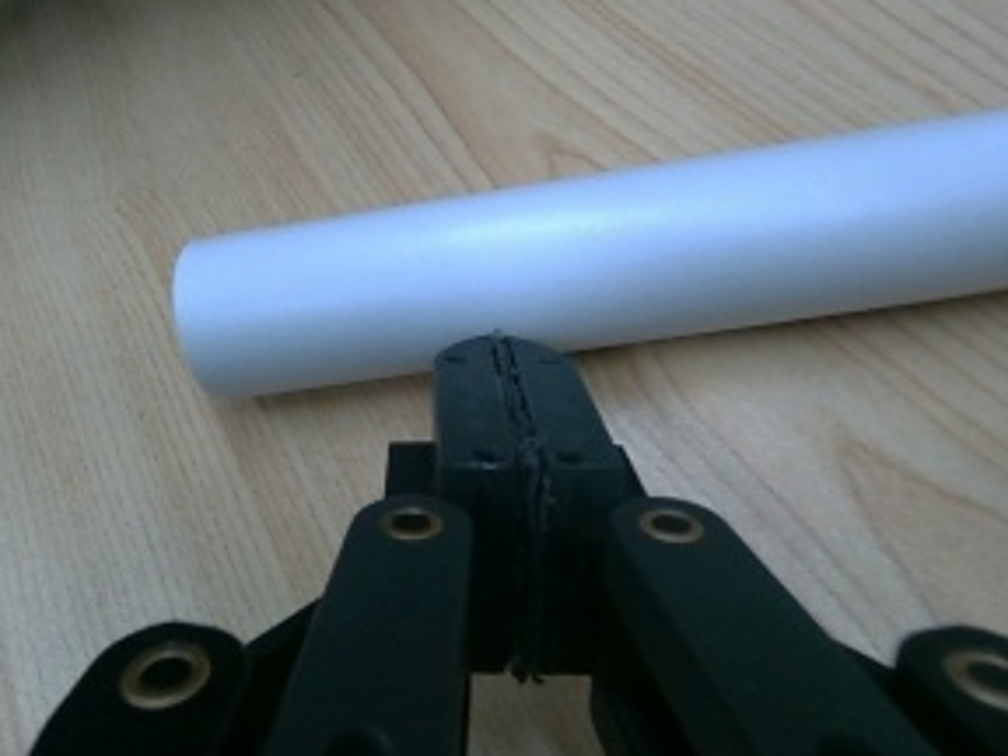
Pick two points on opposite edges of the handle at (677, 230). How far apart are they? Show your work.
True span ≈ 2.4 cm
Endpoints: (667, 166), (694, 332)
Span in pixels = √((694 - 667)² + (332 - 166)²) = 168 px
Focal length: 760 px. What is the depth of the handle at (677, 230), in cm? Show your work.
Depth = focal length · true span / span in pixels = 760 · 2.4 / 168 = 10.9 cm
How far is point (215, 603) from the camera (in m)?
0.110
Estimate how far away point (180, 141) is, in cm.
16.2
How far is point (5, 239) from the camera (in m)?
0.158
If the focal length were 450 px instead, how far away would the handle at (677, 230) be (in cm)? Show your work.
Depth = focal length · true span / span in pixels = 450 · 2.4 / 168 = 6.4 cm
